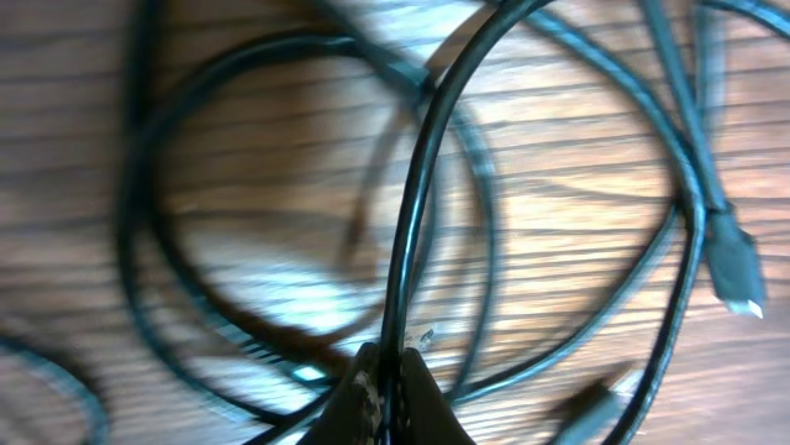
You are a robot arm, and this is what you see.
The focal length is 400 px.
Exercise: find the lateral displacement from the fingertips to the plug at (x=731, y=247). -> 10.9 centimeters to the right
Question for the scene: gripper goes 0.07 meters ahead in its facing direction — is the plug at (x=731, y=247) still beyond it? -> No
